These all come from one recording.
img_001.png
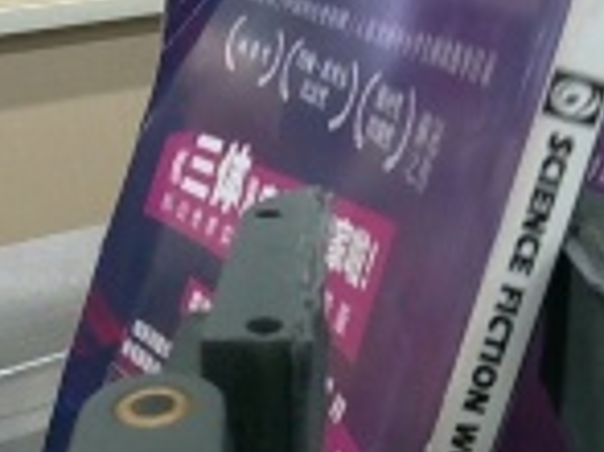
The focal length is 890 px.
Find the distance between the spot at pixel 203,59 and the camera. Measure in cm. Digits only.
23.5
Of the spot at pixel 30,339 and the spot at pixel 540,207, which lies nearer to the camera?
spot at pixel 540,207
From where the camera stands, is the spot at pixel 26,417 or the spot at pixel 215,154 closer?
spot at pixel 215,154
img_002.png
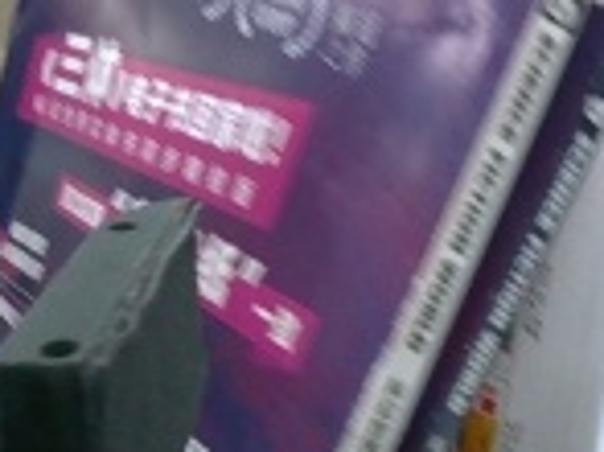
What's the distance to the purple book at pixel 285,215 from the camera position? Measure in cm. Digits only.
15.7
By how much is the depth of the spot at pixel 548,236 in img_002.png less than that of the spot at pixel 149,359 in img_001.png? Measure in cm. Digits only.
10.9
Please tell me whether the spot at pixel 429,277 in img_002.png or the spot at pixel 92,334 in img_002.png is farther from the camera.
spot at pixel 429,277 in img_002.png
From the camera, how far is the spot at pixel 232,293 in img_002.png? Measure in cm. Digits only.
16.5
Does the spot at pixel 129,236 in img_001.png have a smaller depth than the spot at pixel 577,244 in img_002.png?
No.
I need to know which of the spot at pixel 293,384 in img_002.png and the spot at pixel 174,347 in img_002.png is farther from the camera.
spot at pixel 293,384 in img_002.png
